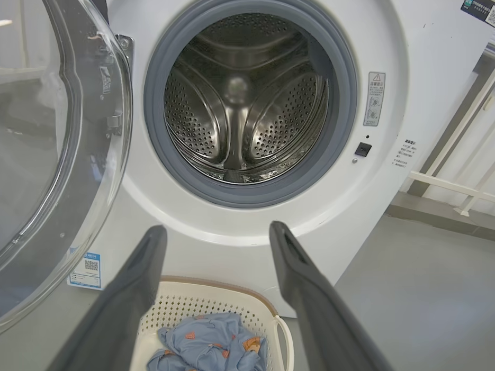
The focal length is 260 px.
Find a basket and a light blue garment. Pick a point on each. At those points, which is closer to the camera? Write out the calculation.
Basket: at (189, 297), depth ~ 51.4 cm
Light blue garment: at (215, 345), depth ~ 45.2 cm
Compare the depths: 45.2 < 51.4
Closer to the camera: light blue garment
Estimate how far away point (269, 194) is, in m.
0.464
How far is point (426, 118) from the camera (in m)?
0.385
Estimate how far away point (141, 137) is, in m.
0.403
